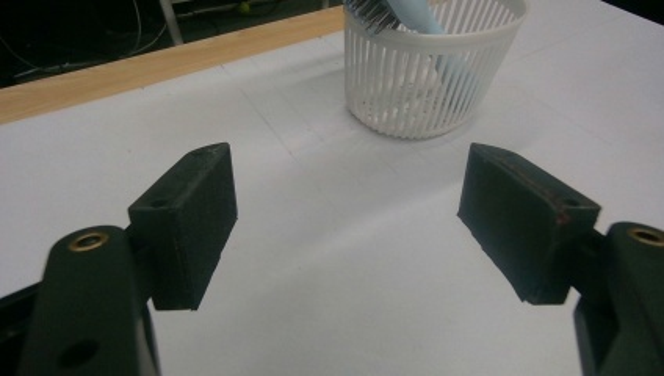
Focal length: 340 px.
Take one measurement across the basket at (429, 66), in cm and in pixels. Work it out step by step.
Real span ≈ 11.7 cm
Edges: (345, 69), (497, 69)
Apparent span = 497 − 345 = 152 px
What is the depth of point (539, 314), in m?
0.198
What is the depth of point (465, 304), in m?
0.199
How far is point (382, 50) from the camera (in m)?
0.228
